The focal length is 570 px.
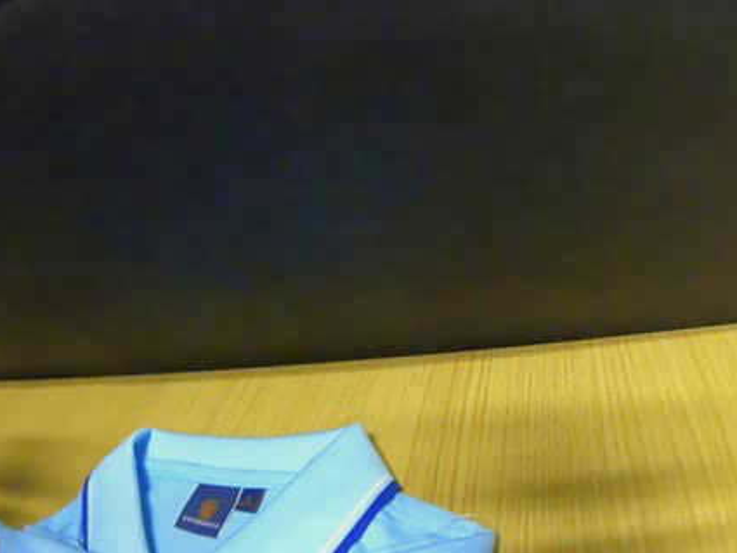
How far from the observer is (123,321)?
0.974 ft

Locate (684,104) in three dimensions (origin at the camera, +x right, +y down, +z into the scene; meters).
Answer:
(0.099, -0.069, 0.155)

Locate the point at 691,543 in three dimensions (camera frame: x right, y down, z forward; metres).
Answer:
(0.095, 0.098, 0.134)

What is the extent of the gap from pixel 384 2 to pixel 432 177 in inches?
2.93

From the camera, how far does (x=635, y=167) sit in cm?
17.7

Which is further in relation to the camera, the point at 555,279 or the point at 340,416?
the point at 340,416

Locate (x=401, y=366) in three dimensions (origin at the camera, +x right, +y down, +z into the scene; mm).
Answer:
(16, 51, 278)

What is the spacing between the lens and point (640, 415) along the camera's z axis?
0.195 metres

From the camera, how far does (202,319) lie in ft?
0.932

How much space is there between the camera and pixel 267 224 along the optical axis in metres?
0.228

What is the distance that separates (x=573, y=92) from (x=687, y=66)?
3.9 centimetres

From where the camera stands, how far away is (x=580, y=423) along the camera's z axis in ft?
0.666

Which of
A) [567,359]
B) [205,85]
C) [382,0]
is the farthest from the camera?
[567,359]

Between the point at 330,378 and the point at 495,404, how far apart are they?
94 millimetres

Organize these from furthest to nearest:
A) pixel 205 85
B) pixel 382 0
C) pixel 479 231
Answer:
pixel 479 231 → pixel 205 85 → pixel 382 0

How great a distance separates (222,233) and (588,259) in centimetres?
15.6

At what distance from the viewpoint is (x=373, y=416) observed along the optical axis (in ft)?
0.821

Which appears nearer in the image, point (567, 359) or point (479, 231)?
point (479, 231)

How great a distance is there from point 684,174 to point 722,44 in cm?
5.8

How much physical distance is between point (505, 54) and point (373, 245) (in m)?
0.101

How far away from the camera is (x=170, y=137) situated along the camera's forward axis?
20.2cm

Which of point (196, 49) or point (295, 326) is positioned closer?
point (196, 49)

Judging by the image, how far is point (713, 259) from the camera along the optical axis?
19.7 centimetres
